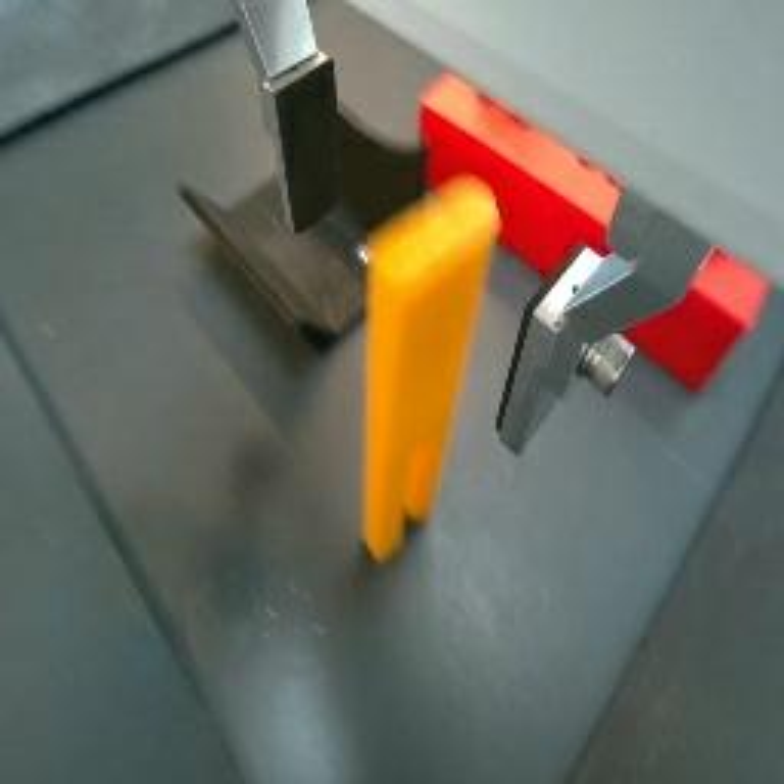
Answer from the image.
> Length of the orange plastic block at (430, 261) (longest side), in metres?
0.219
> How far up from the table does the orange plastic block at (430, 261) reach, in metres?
0.151
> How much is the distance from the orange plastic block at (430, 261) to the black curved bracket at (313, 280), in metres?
0.202
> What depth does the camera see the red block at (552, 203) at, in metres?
0.304
